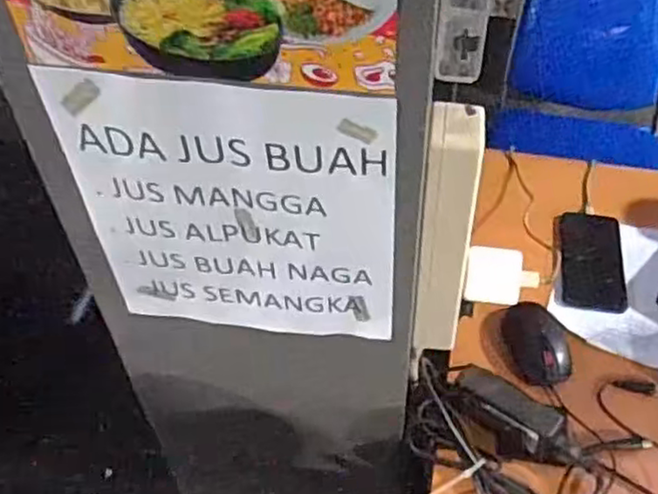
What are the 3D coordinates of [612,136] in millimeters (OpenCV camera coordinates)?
(693, -271, 1640)

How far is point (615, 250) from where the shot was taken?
2.739ft

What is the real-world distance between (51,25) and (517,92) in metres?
1.432

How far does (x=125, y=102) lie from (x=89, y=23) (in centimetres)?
4.9

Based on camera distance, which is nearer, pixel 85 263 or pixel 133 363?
pixel 85 263

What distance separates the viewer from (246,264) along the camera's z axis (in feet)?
1.672

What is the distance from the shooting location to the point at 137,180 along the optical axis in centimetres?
46.4

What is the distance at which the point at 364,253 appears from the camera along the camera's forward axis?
0.479m

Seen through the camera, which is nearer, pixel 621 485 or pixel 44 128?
pixel 44 128

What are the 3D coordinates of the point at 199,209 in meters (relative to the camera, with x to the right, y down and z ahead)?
(-0.084, -0.025, 0.471)

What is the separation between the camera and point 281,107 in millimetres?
400

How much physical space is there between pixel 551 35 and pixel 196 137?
1.393 m

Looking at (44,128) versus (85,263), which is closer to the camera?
(44,128)

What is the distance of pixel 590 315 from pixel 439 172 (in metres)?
0.370

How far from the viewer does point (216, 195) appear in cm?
46.1

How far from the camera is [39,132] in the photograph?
454 mm

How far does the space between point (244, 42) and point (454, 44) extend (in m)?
0.173

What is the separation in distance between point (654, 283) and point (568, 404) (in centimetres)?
20.8

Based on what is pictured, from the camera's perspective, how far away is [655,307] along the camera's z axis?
76.6 centimetres

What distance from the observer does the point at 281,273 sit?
0.508m

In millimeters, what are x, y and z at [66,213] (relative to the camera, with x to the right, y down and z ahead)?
(-179, -23, 505)

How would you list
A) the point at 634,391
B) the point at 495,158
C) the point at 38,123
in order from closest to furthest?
1. the point at 38,123
2. the point at 634,391
3. the point at 495,158

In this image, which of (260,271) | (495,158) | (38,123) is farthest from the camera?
(495,158)
